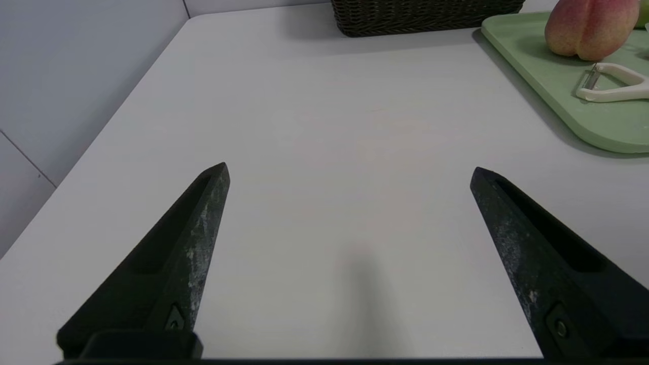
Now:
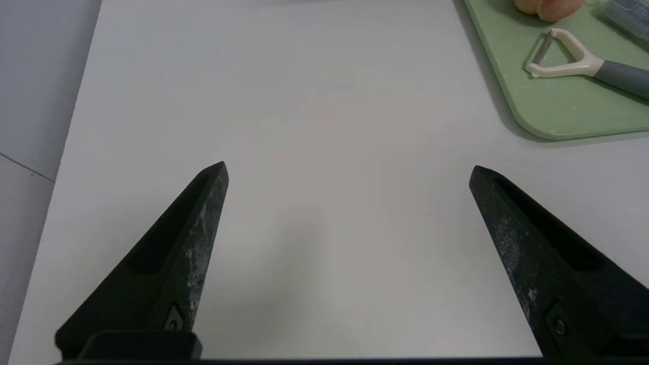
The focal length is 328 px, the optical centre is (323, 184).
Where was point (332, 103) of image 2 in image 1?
[364, 123]
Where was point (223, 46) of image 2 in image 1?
[258, 83]
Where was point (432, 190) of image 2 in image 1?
hidden
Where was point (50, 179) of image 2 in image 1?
[54, 184]
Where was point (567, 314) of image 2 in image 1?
on the gripper
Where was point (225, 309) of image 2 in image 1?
[212, 330]
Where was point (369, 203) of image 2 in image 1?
[409, 214]
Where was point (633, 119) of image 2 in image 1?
out of view
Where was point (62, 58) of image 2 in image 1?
[108, 86]
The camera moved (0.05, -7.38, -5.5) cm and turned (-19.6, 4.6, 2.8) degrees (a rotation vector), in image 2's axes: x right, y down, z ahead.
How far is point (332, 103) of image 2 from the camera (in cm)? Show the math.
Same point in image 1: (364, 123)
Lens distortion: small
With the camera's turn undone = (364, 123) rotated by (19.6, -4.6, -2.8) degrees = (335, -7)
Disparity in y = -7 - 103 = -110 px
Pixels from centre = -7 - 184 = -191 px
Depth = (focal length * move down - pixels from centre * move ahead) / disparity = (328 * (-7.38) - (-191) * (-5.5)) / (-110) = (-2420.64 - 1050.5) / (-110) = -3471.14 / (-110) = 31.6 cm
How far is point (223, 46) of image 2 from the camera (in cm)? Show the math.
Same point in image 1: (258, 83)
Lens distortion: small
With the camera's turn undone = (258, 83) rotated by (19.6, -4.6, -2.8) degrees = (205, -60)
Disparity in y = -60 - 46 = -106 px
Pixels from centre = -60 - 184 = -244 px
Depth = (focal length * move down - pixels from centre * move ahead) / disparity = (328 * (-7.38) - (-244) * (-5.5)) / (-106) = (-2420.64 - 1342) / (-106) = -3762.64 / (-106) = 35.5 cm
